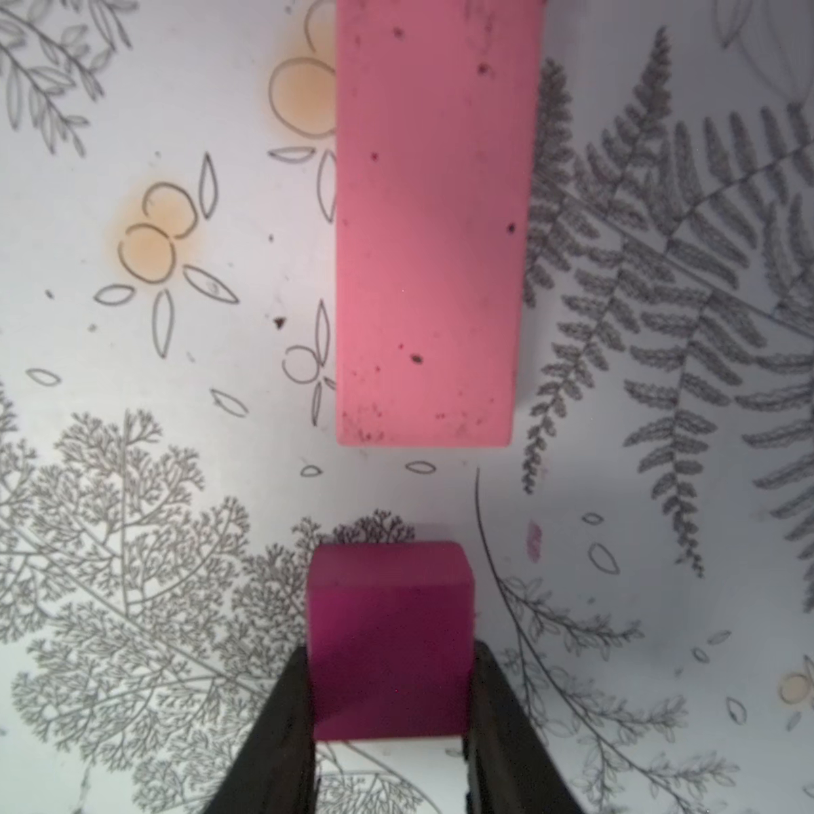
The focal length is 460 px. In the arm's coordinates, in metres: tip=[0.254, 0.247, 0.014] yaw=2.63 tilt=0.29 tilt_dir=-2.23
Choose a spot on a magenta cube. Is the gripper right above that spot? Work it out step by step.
Magenta cube: at (390, 620)
Where the gripper would land: (388, 670)
Offset right in the image ~ 0.000 m
Offset up in the image ~ 0.019 m
Image right, in the arm's axes = (cos(yaw), sin(yaw)) = (cos(2.63), sin(2.63)) = (-0.872, 0.490)
Image up, in the arm's axes = (-sin(yaw), cos(yaw)) = (-0.490, -0.872)
Move = offset right * image right + offset up * image up = 0.000 * (-0.872, 0.490) + 0.019 * (-0.490, -0.872) = (-0.009, -0.017) m
New position = tip + move = (0.254, 0.247) + (-0.009, -0.017) = (0.245, 0.230) m
Distance to move = sqrt((-0.009)**2 + (-0.017)**2) = 0.019 m
Lined up (within 0.02 m)? 0.019 < 0.02, so yes
